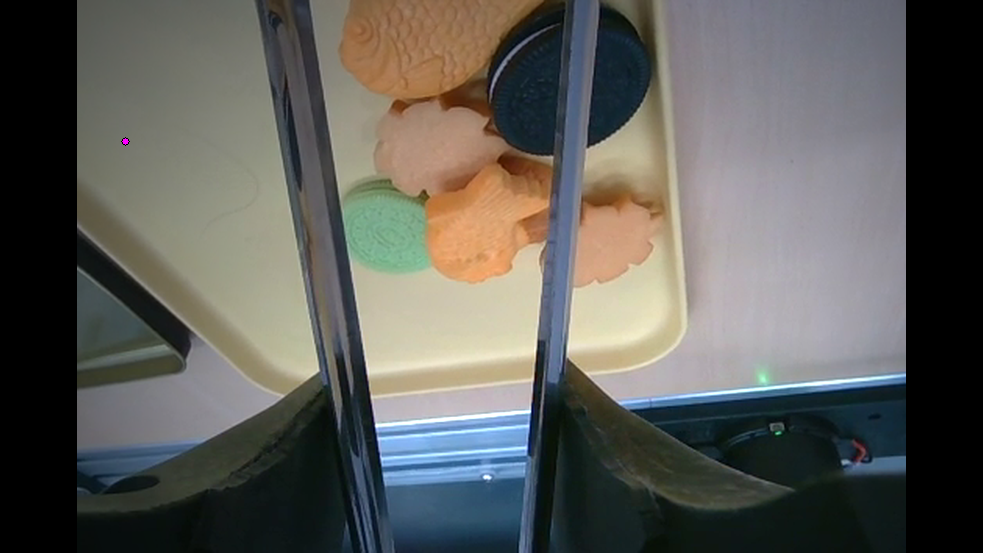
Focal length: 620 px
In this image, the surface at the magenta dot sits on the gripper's left.
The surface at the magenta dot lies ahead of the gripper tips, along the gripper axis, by 9.7 centimeters.
